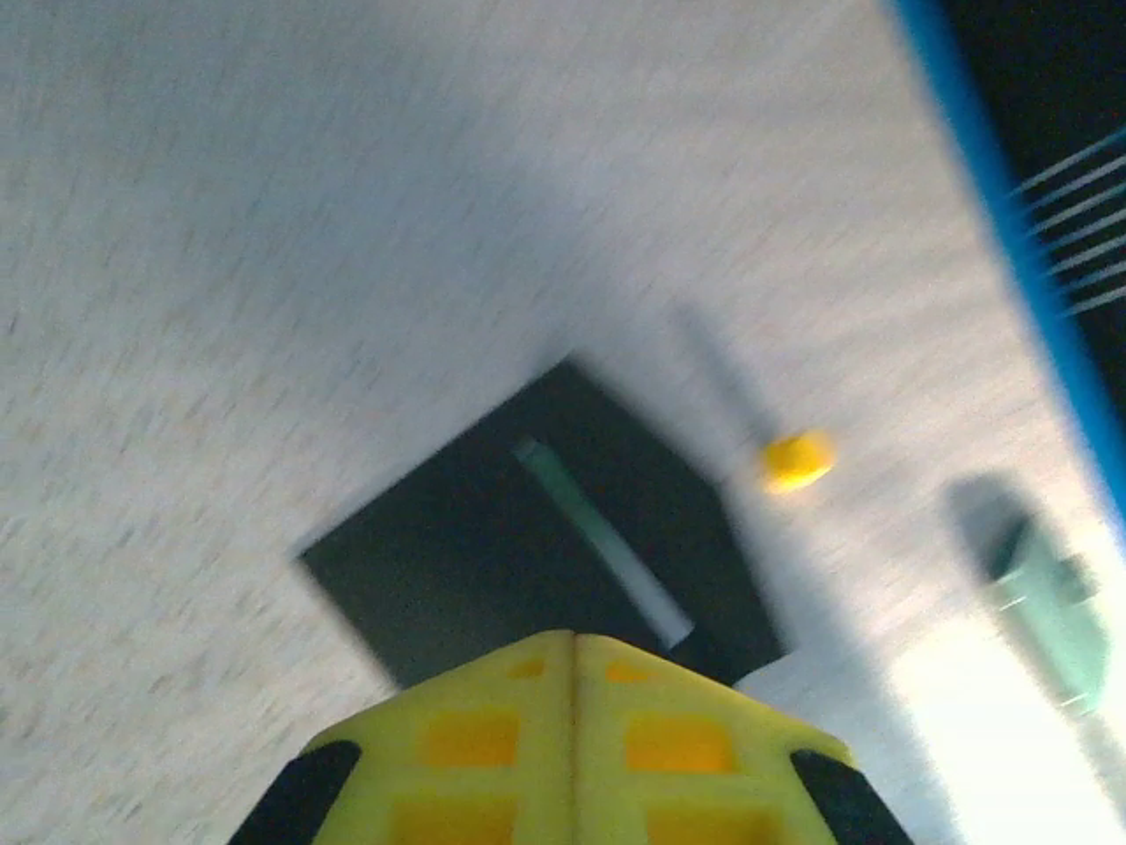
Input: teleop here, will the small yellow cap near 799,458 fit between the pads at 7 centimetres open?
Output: yes
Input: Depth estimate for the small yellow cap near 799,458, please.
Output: 35.6 centimetres
